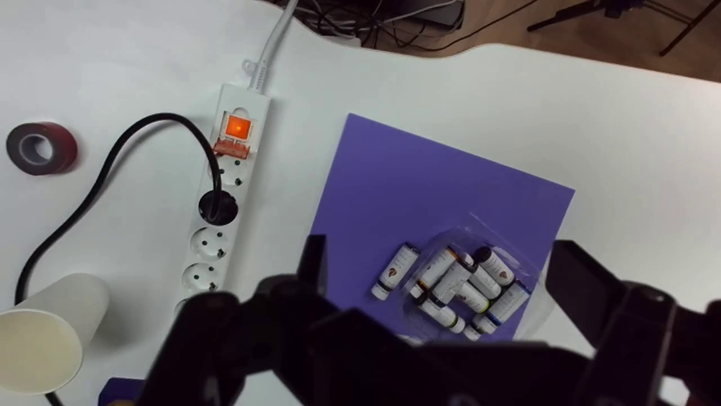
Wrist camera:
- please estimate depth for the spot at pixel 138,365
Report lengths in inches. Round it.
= 20
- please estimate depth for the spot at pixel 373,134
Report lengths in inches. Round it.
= 19
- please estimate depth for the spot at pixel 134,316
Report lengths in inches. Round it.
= 19
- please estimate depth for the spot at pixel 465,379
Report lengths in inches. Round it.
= 3
